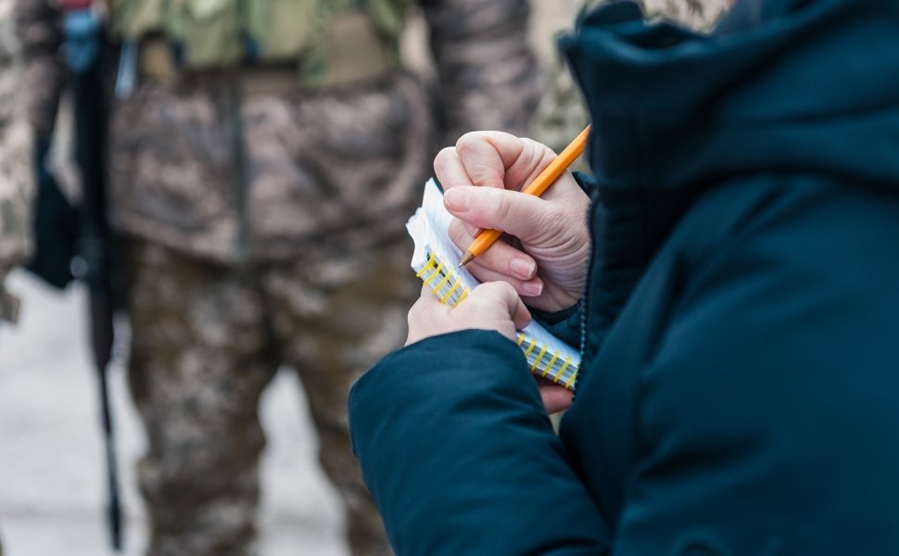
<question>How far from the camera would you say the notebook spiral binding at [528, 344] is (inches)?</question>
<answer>37.1 inches</answer>
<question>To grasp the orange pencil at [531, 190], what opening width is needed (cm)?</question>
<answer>0.8 centimetres</answer>
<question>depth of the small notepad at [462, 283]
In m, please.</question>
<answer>0.929 metres</answer>
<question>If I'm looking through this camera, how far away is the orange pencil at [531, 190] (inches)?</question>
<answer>38.0 inches</answer>
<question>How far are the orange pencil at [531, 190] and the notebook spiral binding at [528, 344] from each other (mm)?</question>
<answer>83 millimetres</answer>
